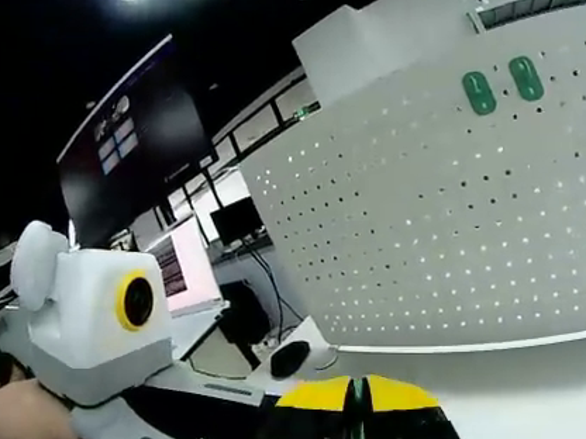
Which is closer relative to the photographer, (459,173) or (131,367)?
(131,367)

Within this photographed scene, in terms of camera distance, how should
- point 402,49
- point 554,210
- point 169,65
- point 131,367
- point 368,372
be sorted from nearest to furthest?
point 131,367 → point 554,210 → point 368,372 → point 169,65 → point 402,49

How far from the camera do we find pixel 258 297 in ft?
8.834

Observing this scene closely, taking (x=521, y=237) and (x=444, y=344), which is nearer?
(x=521, y=237)

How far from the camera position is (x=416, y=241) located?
333 mm

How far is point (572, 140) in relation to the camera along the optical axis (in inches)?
7.01

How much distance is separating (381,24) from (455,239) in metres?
2.862

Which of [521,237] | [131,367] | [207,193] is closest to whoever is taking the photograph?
[131,367]

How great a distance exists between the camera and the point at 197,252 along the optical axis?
73.1 centimetres

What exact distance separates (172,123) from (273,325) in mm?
2489

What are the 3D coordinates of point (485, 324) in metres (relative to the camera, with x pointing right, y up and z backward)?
(0.239, -0.134, -0.303)

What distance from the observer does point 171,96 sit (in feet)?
1.955

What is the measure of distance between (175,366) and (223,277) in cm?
291.3

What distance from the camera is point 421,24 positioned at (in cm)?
212.4

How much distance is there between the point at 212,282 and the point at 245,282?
6.809 feet

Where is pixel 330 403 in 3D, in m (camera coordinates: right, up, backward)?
(0.009, -0.056, -0.078)

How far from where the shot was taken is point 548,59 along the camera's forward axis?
0.549 feet

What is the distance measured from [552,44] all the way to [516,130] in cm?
10.1

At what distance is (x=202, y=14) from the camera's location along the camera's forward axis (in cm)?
204.3

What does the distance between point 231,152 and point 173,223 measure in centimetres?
445.6

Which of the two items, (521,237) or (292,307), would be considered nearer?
(521,237)

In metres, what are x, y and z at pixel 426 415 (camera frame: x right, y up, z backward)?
(0.035, -0.056, -0.065)

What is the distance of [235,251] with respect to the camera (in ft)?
9.811
